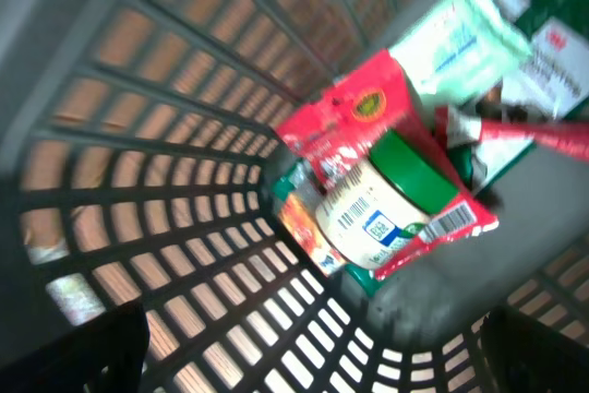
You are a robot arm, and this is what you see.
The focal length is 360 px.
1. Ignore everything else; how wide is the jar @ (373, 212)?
Roughly 3.2 inches
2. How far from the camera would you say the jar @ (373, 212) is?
Roughly 9.0 inches
